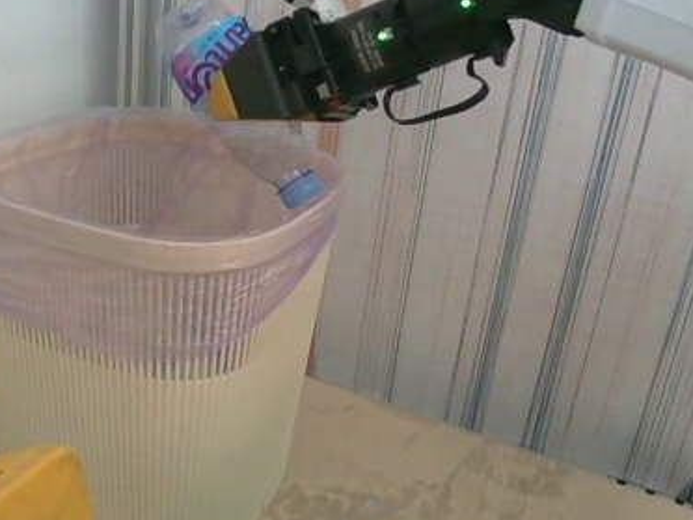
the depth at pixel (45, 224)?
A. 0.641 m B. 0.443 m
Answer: B.
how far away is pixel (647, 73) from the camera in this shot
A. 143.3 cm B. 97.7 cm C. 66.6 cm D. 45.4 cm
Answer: C.
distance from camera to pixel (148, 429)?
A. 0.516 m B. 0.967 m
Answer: A.
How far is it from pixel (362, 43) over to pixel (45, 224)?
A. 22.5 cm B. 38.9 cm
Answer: A.
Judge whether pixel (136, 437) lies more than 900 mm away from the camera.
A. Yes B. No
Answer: B.
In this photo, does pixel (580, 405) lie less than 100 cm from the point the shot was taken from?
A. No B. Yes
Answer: B.
